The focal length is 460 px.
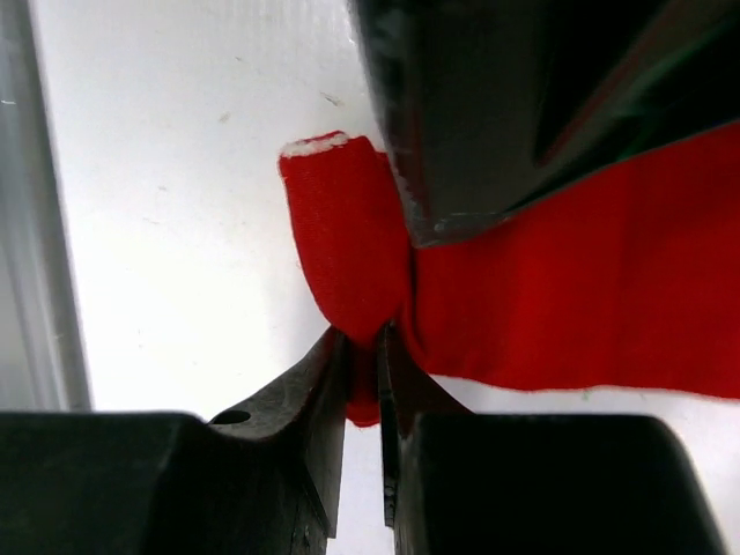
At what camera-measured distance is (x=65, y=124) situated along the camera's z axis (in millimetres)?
173

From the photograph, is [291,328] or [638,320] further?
[291,328]

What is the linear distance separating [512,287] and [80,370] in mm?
208

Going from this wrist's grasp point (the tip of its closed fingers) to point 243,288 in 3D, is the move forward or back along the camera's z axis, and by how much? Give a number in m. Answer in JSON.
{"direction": "forward", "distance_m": 0.028}

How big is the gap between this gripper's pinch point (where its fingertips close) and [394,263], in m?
0.03

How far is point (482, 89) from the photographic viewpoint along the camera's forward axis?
0.175 feet

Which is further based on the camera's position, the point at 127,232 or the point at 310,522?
the point at 127,232

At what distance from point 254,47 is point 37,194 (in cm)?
11.9

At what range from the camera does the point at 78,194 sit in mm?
183

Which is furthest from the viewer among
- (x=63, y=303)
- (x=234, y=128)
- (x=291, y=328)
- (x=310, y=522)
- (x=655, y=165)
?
(x=63, y=303)

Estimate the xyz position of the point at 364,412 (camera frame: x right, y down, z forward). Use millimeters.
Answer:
(-5, 43, 143)

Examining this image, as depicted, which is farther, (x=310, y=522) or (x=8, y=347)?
(x=8, y=347)

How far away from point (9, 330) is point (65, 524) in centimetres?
25.0

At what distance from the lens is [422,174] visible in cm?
7.1

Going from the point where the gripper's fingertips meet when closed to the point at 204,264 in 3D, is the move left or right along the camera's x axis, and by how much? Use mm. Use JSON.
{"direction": "left", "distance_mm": 64}

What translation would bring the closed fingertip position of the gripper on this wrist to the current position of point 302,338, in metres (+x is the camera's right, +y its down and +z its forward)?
(-0.025, 0.006, 0.029)

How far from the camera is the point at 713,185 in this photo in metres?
0.12

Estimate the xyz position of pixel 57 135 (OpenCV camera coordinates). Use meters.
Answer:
(-0.126, -0.055, 0.176)

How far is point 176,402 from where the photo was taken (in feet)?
0.69

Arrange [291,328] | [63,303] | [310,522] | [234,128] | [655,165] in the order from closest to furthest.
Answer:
[310,522] → [655,165] → [234,128] → [291,328] → [63,303]

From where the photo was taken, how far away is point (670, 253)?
0.418ft

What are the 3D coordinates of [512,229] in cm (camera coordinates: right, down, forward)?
(3.9, -1.3, 13.3)

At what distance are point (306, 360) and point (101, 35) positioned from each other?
5.49 inches

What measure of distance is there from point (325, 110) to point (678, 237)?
4.37 inches

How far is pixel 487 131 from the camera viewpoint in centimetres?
6.2

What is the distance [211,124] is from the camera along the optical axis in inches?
6.20

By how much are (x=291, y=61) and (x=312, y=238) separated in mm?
61
